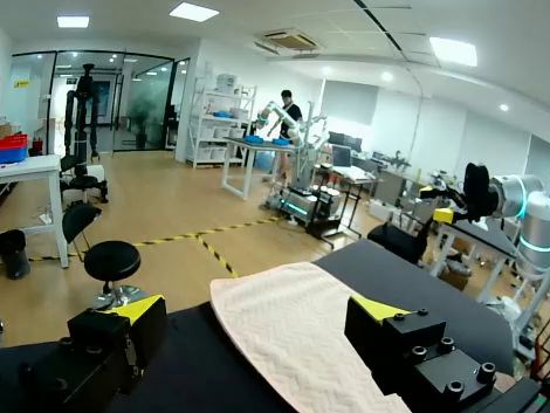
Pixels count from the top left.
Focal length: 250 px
### Work out whether the point at [109, 80] or the point at [194, 272] is the more distant one.
The point at [109, 80]

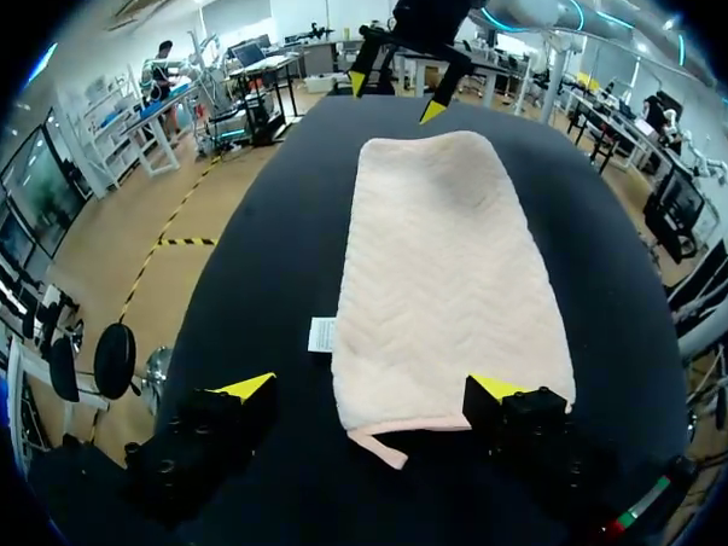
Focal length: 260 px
### Work out whether the point at [239, 140] or the point at [430, 355] is the more distant one.
The point at [239, 140]

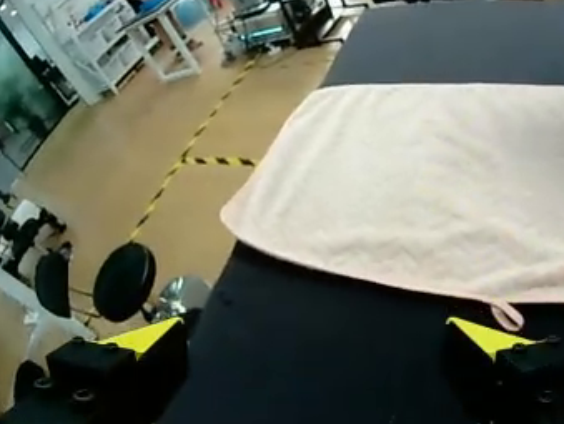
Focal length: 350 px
### Work out whether the point at [473, 291] or the point at [188, 110] is the more distant one.
The point at [188, 110]

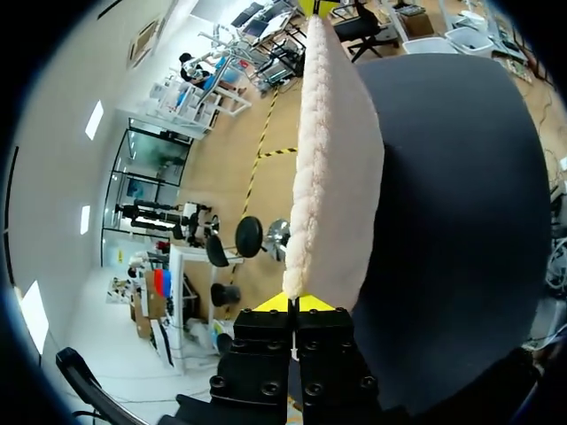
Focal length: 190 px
### Work out whether the point at [363, 79] or the point at [155, 286] is the more distant one.
The point at [155, 286]

